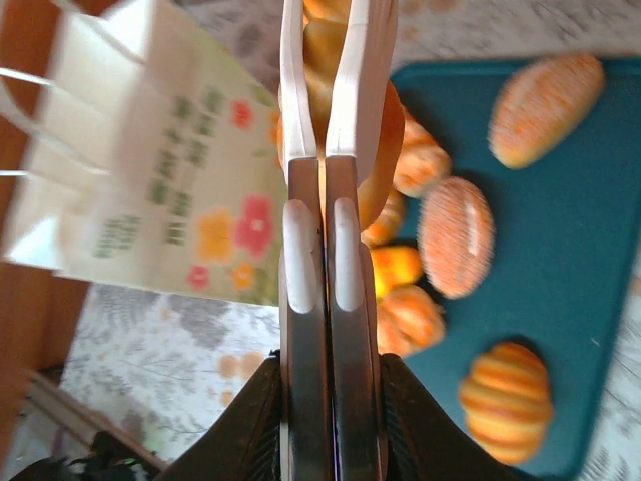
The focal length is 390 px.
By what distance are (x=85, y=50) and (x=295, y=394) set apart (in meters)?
0.351

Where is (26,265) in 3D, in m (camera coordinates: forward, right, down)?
(0.640, -0.490, 0.034)

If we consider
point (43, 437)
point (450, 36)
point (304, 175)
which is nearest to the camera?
point (304, 175)

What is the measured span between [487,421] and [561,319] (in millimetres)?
110

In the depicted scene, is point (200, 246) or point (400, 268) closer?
point (200, 246)

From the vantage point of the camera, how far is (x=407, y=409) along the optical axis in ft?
0.214

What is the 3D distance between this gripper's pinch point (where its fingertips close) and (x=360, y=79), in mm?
76

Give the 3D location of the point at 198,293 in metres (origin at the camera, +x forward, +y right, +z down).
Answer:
(0.343, -0.108, 0.043)

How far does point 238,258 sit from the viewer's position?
0.378m

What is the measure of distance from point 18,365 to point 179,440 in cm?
37.3

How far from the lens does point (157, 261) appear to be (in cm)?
30.1

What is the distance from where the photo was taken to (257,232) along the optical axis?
39.6cm

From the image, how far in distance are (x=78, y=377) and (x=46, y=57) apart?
51.4 cm

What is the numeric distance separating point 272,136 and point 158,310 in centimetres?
33.4

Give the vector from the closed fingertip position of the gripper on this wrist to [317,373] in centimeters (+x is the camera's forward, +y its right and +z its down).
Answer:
(-1.5, -0.3, -0.5)

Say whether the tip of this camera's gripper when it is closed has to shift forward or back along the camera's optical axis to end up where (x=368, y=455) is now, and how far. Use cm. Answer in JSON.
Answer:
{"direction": "back", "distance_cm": 1.9}

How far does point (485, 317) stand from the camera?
1.172 feet

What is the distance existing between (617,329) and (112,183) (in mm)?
395

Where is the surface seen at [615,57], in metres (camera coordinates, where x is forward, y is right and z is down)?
(0.354, 0.269, -0.171)

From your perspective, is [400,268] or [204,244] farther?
[400,268]

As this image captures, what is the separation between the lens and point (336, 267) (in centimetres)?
8.5

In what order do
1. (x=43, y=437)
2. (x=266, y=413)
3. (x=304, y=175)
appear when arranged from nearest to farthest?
1. (x=266, y=413)
2. (x=304, y=175)
3. (x=43, y=437)

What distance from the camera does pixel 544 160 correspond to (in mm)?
362

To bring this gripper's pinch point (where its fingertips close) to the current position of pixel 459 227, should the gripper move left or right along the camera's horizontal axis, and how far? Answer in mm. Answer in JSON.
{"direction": "right", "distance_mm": 117}

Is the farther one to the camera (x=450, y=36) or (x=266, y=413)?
(x=450, y=36)

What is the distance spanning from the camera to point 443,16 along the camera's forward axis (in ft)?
1.481

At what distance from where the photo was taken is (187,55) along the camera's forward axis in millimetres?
294
